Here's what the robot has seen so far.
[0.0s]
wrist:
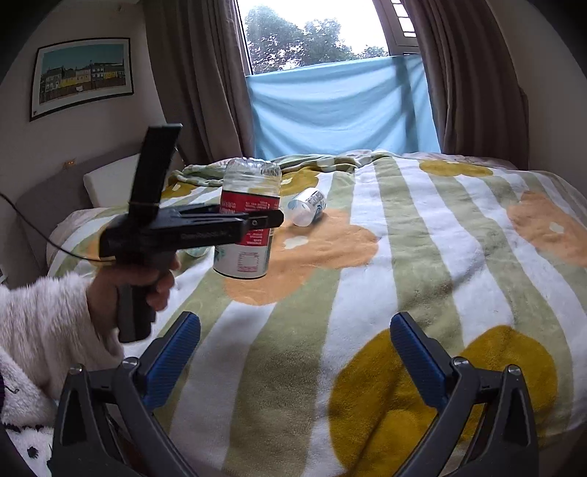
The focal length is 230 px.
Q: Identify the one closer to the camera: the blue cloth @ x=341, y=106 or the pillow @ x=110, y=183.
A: The pillow.
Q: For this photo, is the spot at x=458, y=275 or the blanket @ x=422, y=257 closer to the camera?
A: The spot at x=458, y=275.
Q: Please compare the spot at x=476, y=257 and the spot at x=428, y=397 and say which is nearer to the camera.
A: The spot at x=428, y=397.
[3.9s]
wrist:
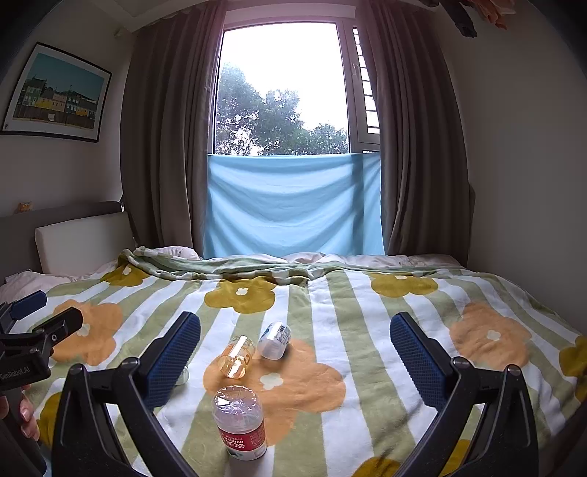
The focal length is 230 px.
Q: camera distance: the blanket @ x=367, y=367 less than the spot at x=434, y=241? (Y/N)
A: Y.
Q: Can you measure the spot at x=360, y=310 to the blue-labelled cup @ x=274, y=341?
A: 27.3 cm.
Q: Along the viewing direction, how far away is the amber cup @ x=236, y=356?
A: 38.7 cm.
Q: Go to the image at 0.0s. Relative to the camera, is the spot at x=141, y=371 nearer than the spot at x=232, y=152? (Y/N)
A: Y.
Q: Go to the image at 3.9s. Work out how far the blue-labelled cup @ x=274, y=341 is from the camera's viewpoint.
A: 44.4 cm.
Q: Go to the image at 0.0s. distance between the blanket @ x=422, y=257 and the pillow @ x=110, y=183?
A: 120.1 cm.
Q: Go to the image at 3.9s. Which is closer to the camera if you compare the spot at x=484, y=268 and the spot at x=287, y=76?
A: The spot at x=484, y=268.
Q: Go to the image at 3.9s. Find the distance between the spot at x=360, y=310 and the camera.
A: 59.6 cm.
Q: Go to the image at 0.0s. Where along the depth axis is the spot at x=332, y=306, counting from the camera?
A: 23.2 cm.
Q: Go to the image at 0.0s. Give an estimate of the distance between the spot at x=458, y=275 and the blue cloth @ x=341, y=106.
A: 116.4 cm.
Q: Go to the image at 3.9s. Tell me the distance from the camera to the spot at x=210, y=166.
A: 121.9 cm.
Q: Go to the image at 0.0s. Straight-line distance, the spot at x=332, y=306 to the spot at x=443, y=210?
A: 33.0 cm.
